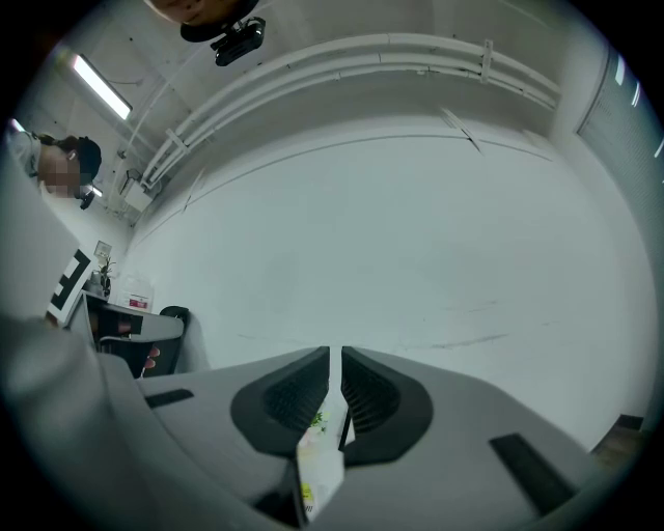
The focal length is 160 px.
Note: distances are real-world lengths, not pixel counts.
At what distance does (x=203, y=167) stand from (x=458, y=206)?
8.480 feet

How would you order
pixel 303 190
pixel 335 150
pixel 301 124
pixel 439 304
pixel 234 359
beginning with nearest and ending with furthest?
pixel 439 304, pixel 234 359, pixel 303 190, pixel 335 150, pixel 301 124

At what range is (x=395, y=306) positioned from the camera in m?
0.47

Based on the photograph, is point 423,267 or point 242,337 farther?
point 242,337

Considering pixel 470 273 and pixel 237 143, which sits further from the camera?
pixel 237 143

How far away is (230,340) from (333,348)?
467mm

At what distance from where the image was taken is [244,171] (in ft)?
3.46

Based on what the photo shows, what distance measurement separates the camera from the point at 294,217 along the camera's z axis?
712 mm

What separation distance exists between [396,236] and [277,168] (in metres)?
0.92

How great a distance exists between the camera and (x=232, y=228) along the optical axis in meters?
0.82

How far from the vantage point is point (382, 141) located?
77.1 centimetres

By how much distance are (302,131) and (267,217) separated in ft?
3.31

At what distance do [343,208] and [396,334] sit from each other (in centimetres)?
53.0

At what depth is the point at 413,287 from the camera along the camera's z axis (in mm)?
477

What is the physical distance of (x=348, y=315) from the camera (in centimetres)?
50.1

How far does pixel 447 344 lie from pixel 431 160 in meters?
0.85

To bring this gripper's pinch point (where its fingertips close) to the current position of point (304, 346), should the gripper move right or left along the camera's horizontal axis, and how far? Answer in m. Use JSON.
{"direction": "left", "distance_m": 0.096}

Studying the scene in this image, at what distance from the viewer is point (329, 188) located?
2.372 feet

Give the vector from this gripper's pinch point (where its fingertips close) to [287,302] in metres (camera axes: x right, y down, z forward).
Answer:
(-0.169, 0.075, 0.465)

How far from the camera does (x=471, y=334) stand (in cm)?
37.5

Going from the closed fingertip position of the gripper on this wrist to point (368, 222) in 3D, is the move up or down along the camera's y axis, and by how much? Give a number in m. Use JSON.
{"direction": "up", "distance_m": 0.236}

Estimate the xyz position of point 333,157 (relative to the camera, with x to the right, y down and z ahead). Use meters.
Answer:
(-0.005, -0.662, 0.814)

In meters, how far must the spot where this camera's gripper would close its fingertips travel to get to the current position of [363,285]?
0.43

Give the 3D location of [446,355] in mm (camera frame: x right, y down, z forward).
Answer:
(340, 263, 379)

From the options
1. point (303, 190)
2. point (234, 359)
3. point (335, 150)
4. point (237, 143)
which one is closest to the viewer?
point (234, 359)

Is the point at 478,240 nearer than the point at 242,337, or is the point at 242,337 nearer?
the point at 478,240

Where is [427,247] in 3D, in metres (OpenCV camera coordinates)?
(0.333, -0.076, 0.507)
